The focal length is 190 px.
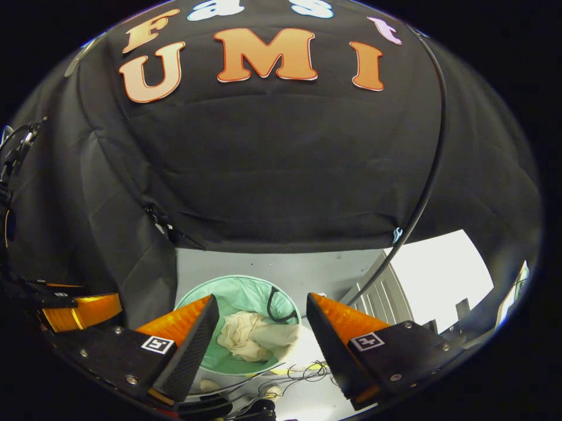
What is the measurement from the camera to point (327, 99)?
0.590 metres

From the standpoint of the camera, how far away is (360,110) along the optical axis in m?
0.625

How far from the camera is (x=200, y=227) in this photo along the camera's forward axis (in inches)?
39.61

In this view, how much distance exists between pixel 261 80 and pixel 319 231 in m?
0.959

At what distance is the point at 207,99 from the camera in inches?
21.01

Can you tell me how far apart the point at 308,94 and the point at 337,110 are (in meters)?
0.138

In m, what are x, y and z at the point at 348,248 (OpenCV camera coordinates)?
(0.490, 0.305, 1.251)

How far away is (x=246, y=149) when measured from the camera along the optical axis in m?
0.712

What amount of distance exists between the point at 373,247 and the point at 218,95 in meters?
1.423

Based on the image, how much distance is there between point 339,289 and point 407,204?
2.517 ft

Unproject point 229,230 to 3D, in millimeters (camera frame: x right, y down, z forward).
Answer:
(-300, 133, 1046)

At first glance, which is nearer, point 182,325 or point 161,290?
point 182,325

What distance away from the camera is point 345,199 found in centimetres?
96.0

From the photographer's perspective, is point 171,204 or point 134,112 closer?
point 134,112

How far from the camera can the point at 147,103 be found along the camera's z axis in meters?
0.477

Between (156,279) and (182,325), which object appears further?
(156,279)

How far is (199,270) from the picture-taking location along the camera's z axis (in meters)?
1.071

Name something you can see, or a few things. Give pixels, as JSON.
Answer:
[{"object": "green hamper", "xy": [237, 293]}]
